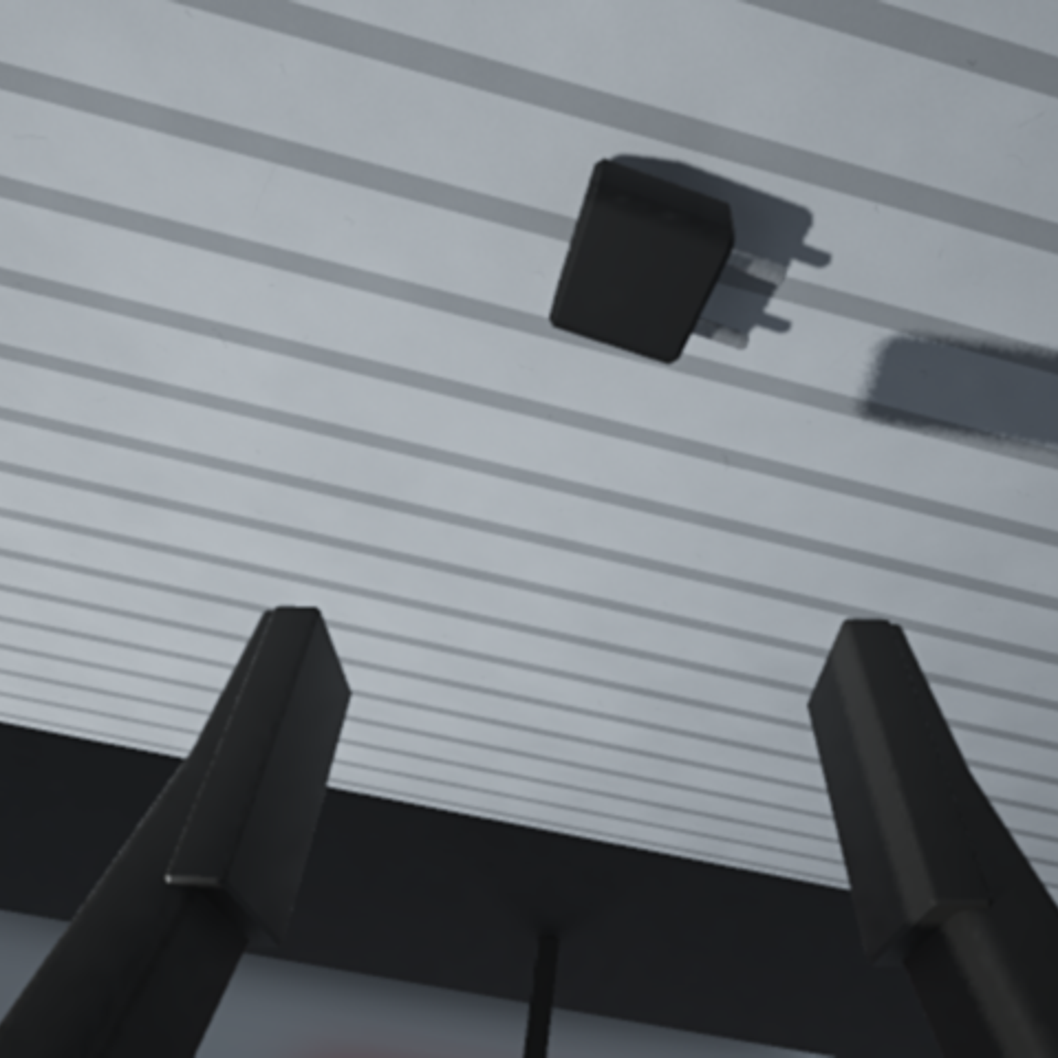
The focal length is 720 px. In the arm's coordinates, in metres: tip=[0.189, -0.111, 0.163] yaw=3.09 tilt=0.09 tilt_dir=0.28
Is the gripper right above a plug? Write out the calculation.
Plug: at (649, 265)
Where the gripper would land: (619, 313)
Gap right in the picture ≈ 0.007 m
Gap up in the picture ≈ 0.024 m
Picture right, in the arm's axes = (cos(yaw), sin(yaw)) = (cos(3.09), sin(3.09)) = (-0.999, 0.052)
Picture up, in the arm's axes = (-sin(yaw), cos(yaw)) = (-0.052, -0.999)
Move = gap right * picture right + gap up * picture up = 0.007 * (-0.999, 0.052) + 0.024 * (-0.052, -0.999) = (-0.008, -0.024) m
Goal = tip + move = (0.189, -0.111) + (-0.008, -0.024) = (0.181, -0.135) m
Distance to move = sqrt((-0.008)^2 + (-0.024)^2) = 0.025 m
Lined up (within 0.02 m)? 0.025 >= 0.02, so no
